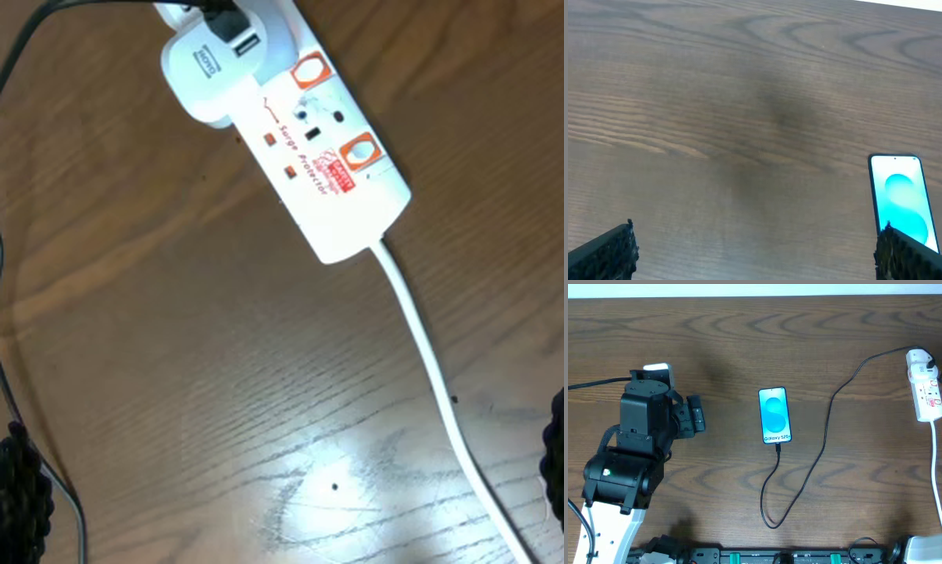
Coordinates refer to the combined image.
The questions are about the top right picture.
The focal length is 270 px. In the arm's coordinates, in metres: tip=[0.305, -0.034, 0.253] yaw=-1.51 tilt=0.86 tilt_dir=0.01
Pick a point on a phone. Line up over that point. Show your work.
Phone: at (904, 200)
Going straight down, the gripper lands at: (745, 255)
Offset right in the image ~ 0.214 m
Offset up in the image ~ 0.071 m
Image right, in the arm's axes = (cos(yaw), sin(yaw)) = (cos(-1.51), sin(-1.51)) = (0.061, -0.998)
Image up, in the arm's axes = (-sin(yaw), cos(yaw)) = (0.998, 0.061)
Move = offset right * image right + offset up * image up = 0.214 * (0.061, -0.998) + 0.071 * (0.998, 0.061) = (0.084, -0.209) m
Goal = tip + move = (0.305, -0.034) + (0.084, -0.209) = (0.389, -0.243) m
Length of the move = sqrt(0.084**2 + (-0.209)**2) = 0.225 m
Lined up to begin with (within 0.02 m)? 0.225 >= 0.02, so no
